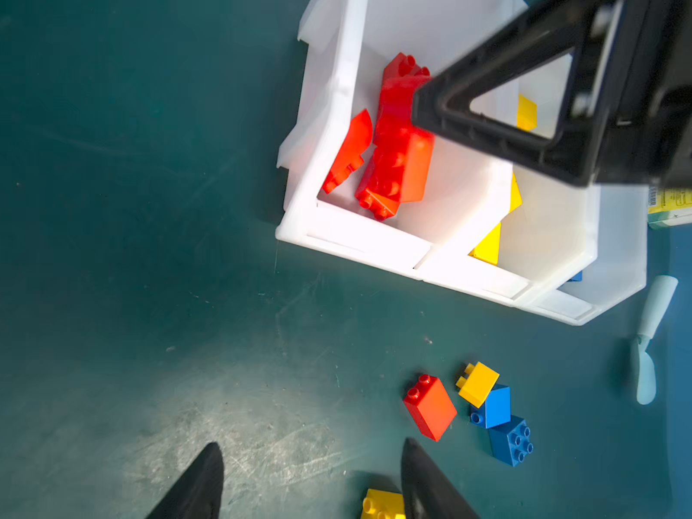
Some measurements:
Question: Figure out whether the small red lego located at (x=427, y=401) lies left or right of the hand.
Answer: right

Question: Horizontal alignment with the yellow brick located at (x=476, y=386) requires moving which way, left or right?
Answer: right

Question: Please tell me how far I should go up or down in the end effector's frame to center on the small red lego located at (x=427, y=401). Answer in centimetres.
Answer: down 9.9

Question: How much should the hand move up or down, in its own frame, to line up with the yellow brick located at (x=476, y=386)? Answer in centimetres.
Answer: down 11.0

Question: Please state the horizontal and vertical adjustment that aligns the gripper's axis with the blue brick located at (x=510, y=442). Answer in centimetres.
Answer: right 19.2; down 16.5

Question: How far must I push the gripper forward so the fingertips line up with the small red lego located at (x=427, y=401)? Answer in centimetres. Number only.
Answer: 10.6

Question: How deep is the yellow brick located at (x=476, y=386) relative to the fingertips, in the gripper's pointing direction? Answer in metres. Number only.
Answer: 0.131

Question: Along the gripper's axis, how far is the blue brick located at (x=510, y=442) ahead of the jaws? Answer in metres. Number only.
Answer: 0.118

